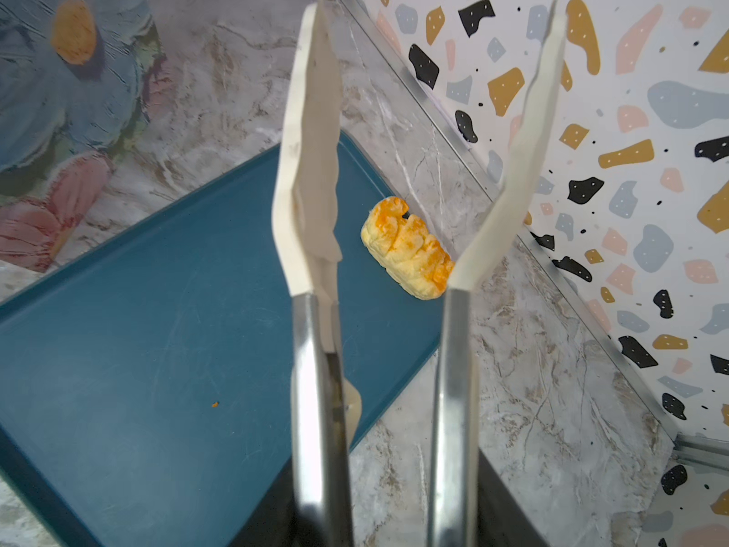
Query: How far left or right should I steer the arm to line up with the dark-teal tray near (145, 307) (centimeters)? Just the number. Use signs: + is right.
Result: -21.2
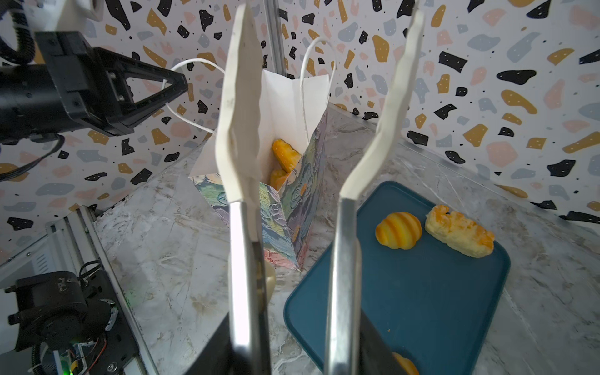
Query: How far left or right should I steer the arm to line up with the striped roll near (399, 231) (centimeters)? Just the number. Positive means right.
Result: +19.7
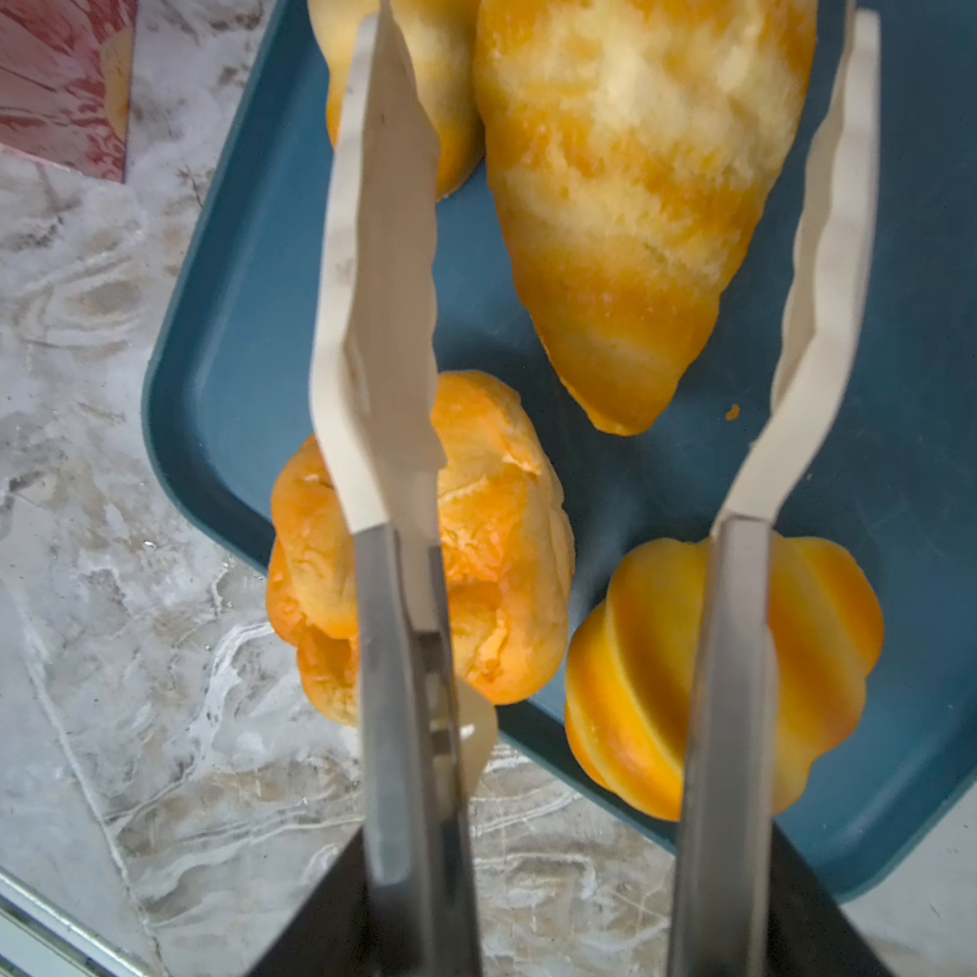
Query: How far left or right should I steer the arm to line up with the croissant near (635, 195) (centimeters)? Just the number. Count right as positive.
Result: +1.2
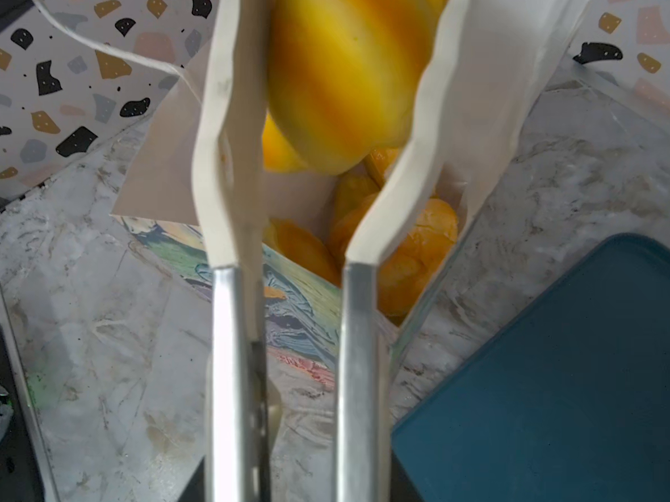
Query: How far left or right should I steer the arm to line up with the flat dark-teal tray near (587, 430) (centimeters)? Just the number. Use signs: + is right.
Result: +22.9
